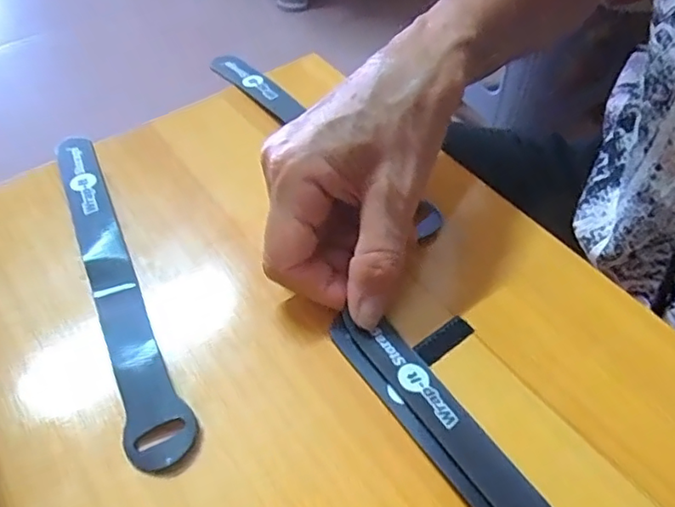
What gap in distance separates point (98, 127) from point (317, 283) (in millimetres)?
1472

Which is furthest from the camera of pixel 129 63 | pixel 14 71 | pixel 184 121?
pixel 129 63

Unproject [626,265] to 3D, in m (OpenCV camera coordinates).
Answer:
(0.158, 0.007, 0.309)

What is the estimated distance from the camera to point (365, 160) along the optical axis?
22.7cm

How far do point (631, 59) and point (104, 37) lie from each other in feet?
4.480

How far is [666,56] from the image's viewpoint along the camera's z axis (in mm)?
246

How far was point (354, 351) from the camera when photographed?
0.241 metres

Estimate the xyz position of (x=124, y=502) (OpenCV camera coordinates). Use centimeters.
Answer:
(-7.7, 8.9, 20.3)

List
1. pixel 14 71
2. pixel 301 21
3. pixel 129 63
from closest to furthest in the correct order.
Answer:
pixel 14 71
pixel 129 63
pixel 301 21

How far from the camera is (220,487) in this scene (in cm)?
20.6

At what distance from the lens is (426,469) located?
213 mm

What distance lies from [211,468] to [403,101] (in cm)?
15.9

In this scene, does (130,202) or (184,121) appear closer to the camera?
(130,202)

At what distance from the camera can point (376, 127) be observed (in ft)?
0.733

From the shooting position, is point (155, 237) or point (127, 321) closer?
point (127, 321)

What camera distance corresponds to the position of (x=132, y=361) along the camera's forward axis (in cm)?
23.3

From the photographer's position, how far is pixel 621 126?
33.2 centimetres

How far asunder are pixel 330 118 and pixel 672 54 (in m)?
0.151

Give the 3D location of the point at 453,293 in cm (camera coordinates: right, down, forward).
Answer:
(5.4, 1.8, 26.2)

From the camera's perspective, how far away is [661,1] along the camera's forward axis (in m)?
0.244

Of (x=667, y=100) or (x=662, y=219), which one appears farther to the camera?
(x=662, y=219)

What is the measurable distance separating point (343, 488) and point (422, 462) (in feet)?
0.104

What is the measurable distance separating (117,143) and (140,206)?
0.055 metres
